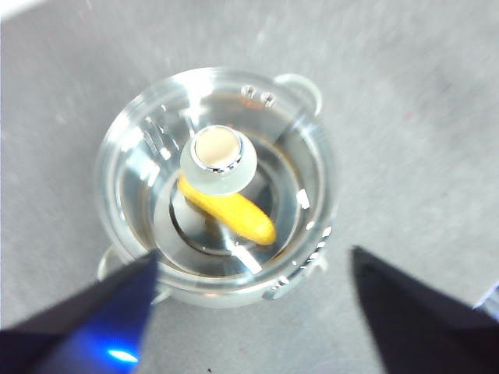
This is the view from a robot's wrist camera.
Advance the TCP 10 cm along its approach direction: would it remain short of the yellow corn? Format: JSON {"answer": true}
